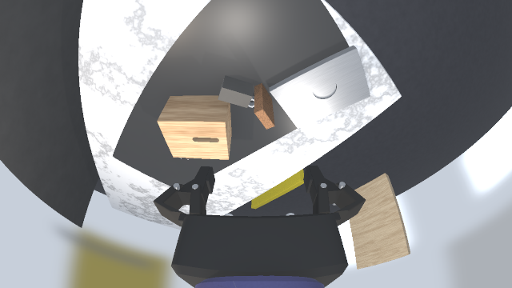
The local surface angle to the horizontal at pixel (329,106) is 0°.
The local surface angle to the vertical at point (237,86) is 0°.
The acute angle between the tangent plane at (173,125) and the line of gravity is 88°.
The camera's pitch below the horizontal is 40°.
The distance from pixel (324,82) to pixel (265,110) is 5 in.
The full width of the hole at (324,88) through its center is 2 in.
